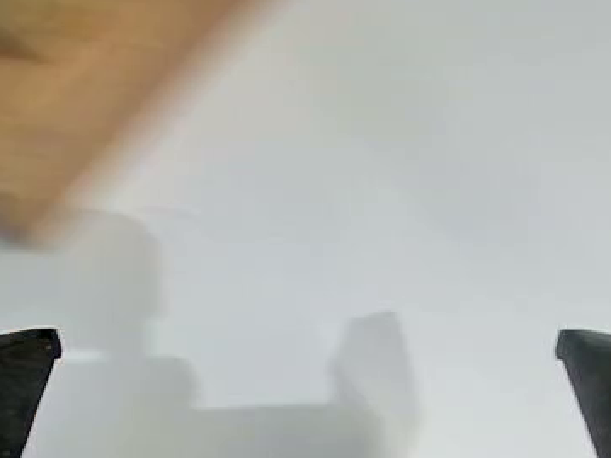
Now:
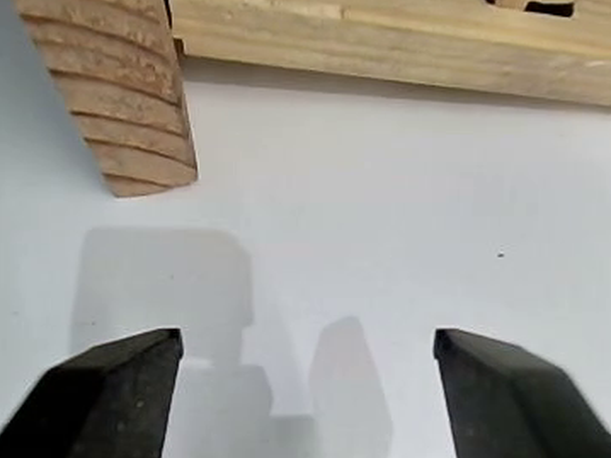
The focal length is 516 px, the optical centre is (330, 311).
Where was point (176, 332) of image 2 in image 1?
on the gripper
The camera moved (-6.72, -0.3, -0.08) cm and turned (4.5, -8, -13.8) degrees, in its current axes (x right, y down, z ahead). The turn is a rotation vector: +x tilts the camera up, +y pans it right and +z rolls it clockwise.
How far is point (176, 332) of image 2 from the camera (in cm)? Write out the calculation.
In image 1: it moves with the camera, so can't triangulate
Estimated depth ~ 9.9 cm
